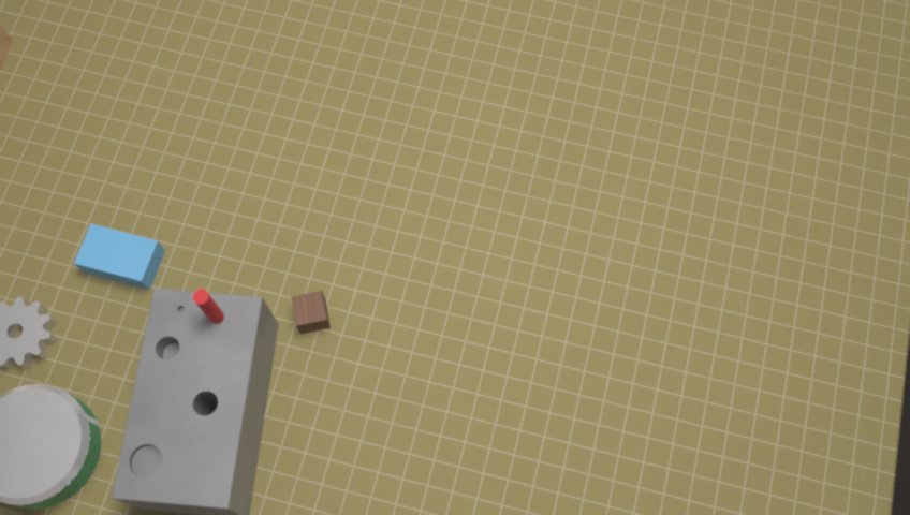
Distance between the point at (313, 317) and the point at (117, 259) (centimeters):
15.9
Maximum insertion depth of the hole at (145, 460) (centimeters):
0.7
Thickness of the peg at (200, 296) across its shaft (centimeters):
1.1
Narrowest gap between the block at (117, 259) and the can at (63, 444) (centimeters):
9.3
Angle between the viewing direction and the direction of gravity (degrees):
20
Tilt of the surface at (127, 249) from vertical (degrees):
90
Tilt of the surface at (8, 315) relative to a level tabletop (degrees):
0
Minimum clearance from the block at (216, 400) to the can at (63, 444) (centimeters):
3.7
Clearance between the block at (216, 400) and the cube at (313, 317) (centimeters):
1.5
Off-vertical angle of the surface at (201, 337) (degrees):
90
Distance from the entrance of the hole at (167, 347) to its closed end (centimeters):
1.8
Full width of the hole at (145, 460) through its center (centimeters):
2.2
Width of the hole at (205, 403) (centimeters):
1.7
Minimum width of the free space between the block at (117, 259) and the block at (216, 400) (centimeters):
3.3
